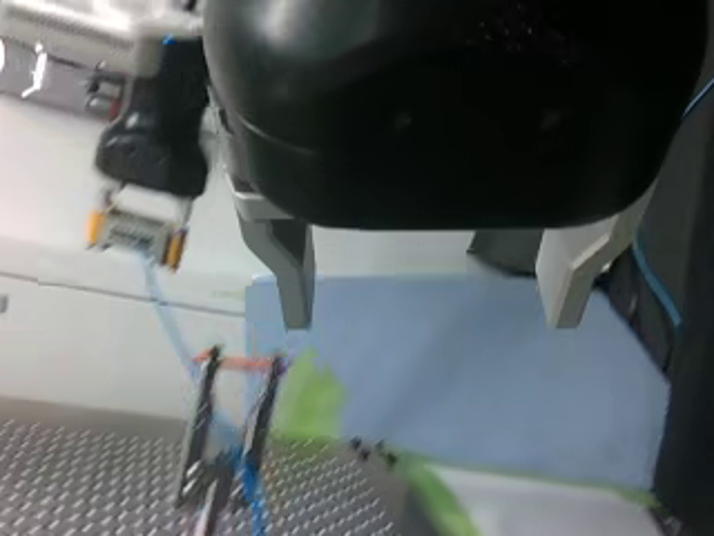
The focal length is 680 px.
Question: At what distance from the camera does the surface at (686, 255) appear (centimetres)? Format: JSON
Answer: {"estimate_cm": 108.4}

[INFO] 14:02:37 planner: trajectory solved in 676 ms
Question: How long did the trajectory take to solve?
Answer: 676 ms

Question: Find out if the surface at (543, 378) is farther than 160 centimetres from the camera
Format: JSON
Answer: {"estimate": false}

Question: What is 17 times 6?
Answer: 102

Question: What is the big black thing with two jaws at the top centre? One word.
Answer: Gripper

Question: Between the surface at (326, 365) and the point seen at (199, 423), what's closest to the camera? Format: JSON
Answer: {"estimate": "point seen at (199, 423)"}

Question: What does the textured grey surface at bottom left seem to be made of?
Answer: Metal, by the look of it

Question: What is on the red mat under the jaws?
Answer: The mat is blue, not red.

